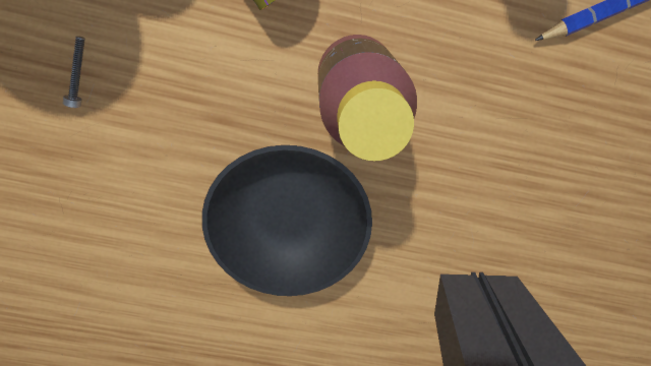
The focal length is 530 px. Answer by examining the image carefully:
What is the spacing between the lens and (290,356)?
379 mm

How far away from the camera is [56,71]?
29.5 centimetres

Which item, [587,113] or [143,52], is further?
[587,113]

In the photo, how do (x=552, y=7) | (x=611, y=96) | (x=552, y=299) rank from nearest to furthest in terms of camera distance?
(x=552, y=7), (x=611, y=96), (x=552, y=299)

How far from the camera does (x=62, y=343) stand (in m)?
0.369

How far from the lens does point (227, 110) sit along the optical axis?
1.004 feet

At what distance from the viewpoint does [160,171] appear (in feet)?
1.050

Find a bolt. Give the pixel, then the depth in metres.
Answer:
(75, 75), 0.289 metres

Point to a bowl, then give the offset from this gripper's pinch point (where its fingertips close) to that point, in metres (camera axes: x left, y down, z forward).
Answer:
(287, 220), offset (0.056, 0.000, 0.217)

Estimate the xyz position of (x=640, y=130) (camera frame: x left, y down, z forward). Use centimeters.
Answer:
(-19.0, -3.2, 31.8)

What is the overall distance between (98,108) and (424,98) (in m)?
0.189

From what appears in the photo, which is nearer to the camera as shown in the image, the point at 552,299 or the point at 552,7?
the point at 552,7

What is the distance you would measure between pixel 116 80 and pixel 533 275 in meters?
0.291

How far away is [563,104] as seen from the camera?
310mm

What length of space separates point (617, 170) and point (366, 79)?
0.201 m

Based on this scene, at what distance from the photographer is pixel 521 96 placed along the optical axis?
1.008 feet

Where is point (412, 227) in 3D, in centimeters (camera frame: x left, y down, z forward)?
(-5.6, 2.9, 34.0)

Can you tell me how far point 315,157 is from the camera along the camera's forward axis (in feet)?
0.975

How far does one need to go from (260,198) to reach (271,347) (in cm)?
11.9

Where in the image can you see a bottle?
(366, 98)
